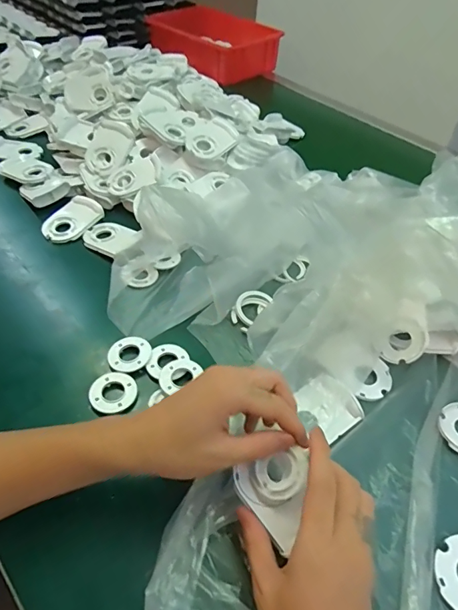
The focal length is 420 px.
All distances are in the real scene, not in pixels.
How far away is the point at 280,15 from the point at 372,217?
4.611 ft

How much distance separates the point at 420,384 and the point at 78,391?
1.133 ft

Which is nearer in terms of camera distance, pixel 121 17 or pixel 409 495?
pixel 409 495

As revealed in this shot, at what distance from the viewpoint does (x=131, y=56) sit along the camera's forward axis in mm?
847

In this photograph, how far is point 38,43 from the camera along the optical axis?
2.986ft

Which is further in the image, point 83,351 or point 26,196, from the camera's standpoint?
point 26,196

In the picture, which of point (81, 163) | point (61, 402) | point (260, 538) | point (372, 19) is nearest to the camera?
point (260, 538)

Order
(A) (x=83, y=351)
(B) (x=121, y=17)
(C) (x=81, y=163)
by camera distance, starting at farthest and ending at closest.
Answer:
(B) (x=121, y=17) → (C) (x=81, y=163) → (A) (x=83, y=351)

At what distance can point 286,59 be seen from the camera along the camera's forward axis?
169.3 centimetres

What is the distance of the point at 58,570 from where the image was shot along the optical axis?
318 millimetres

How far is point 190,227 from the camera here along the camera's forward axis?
437 millimetres

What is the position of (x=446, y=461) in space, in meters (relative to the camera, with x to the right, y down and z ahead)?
(0.202, 0.145, 0.392)

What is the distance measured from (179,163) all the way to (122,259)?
0.206 meters

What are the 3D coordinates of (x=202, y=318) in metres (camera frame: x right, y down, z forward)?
(-0.030, 0.016, 0.485)

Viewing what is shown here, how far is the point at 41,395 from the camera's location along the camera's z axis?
402 millimetres

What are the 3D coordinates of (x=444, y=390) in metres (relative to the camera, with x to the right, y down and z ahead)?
(0.222, 0.088, 0.437)

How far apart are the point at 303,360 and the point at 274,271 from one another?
144 mm

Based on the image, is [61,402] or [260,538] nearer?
[260,538]

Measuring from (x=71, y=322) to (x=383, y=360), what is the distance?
349 mm

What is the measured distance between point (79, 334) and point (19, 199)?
0.294 meters

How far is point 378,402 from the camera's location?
1.400 feet

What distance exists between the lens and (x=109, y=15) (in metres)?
1.077

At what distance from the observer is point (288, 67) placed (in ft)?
5.628
